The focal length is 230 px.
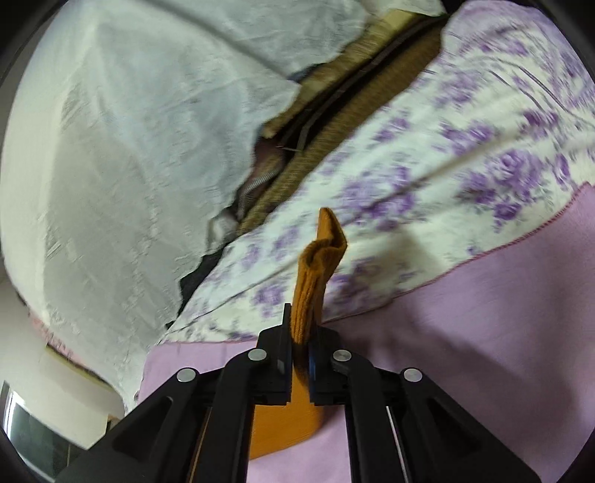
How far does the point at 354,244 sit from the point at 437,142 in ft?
0.350

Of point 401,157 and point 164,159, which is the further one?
point 164,159

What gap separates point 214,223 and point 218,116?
234 millimetres

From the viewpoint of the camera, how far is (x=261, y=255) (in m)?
0.279

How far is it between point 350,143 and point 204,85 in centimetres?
27.2

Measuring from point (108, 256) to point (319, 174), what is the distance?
0.633 meters

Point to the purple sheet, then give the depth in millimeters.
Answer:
(483, 316), 86 millimeters

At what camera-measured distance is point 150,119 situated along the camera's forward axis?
31.6cm

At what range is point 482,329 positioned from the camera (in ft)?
0.273

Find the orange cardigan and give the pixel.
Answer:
[307, 297]

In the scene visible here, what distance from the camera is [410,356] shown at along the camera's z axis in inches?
4.25

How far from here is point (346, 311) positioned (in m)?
0.165

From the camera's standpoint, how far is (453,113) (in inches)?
5.09

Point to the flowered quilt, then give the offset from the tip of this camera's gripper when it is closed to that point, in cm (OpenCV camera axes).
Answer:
[446,149], offset (10.3, -11.0, -0.4)

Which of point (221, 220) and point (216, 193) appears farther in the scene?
point (221, 220)

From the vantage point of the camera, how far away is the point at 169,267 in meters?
0.549

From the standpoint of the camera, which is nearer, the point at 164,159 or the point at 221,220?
the point at 164,159

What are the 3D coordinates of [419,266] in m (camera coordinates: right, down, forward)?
(0.077, 0.009, 0.133)

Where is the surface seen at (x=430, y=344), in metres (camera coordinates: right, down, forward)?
(0.071, 0.050, 0.103)

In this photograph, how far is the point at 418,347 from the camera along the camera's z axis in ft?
0.354
